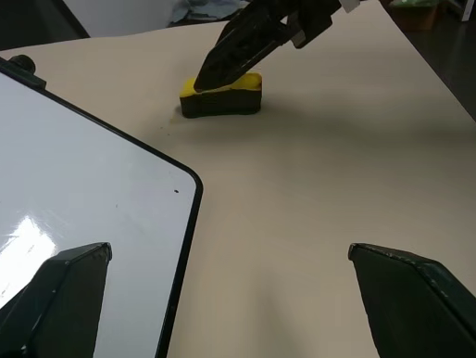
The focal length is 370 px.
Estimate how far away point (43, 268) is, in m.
0.074
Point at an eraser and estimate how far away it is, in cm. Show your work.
Position in the image: (221, 95)
Endpoints: (179, 98), (262, 92)
Size in the image = sqrt((262 - 179)^2 + (98 - 92)^2) = 83 px
Physical size: about 6.8 cm
Depth = focal length * physical size / size in the image = 370 * 6.8 / 83 = 30.3 cm
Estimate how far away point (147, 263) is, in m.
0.169
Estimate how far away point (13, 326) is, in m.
0.061
